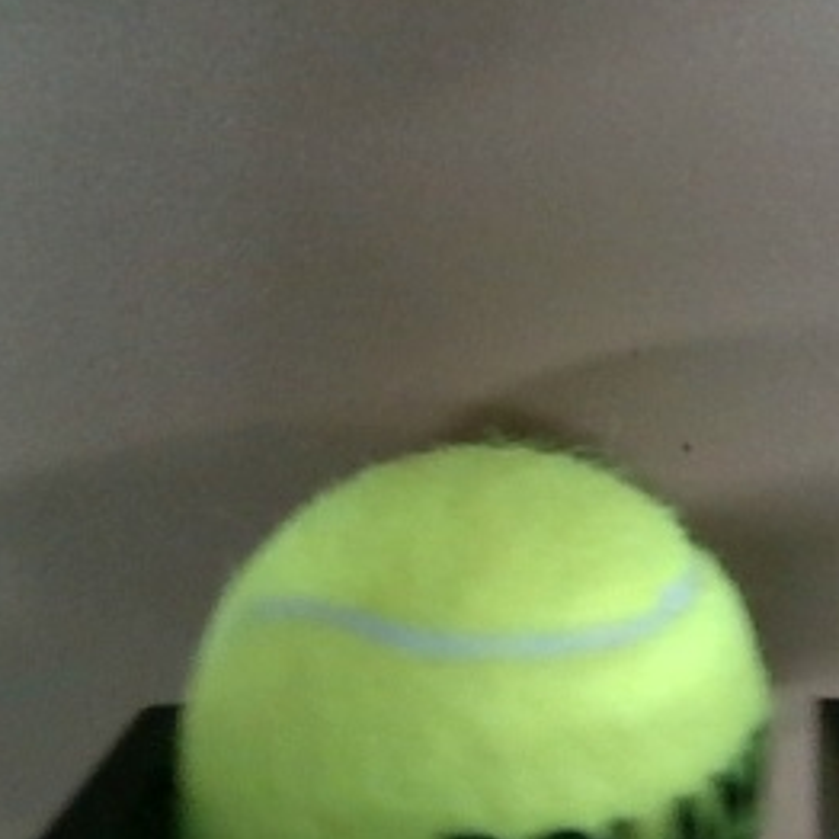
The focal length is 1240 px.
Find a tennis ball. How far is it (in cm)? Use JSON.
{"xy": [475, 712], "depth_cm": 11.6}
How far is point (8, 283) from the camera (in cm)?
15.2
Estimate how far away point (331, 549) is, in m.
0.13
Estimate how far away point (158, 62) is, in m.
0.14
